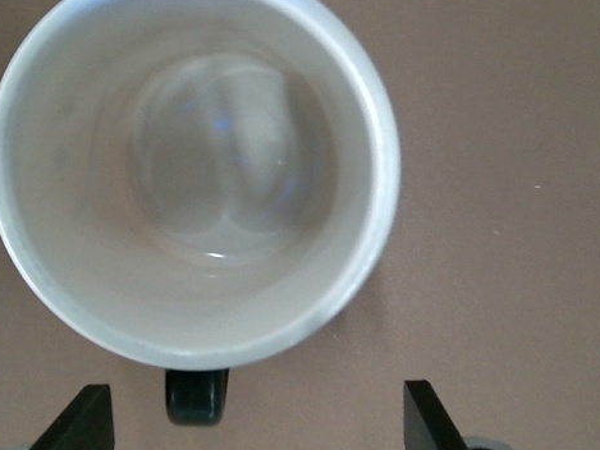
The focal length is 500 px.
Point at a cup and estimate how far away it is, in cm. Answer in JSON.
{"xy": [193, 155], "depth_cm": 19.7}
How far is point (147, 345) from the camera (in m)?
0.113
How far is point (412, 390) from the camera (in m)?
0.139
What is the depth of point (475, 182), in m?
0.205
